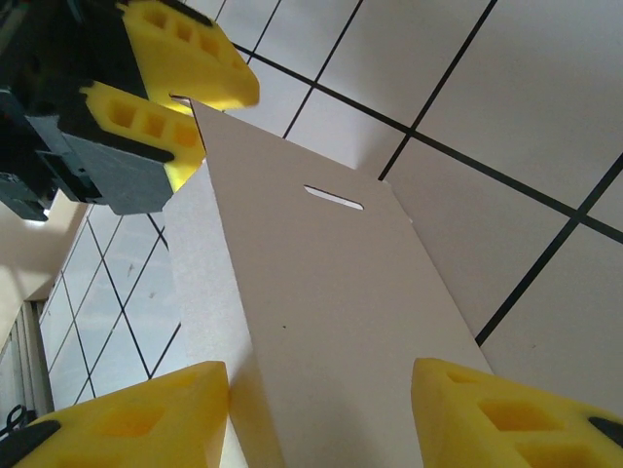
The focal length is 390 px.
[request] Still short of the cardboard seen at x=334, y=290 after the jaws advance 7.6 cm straight ahead? True or false?
[reply] false
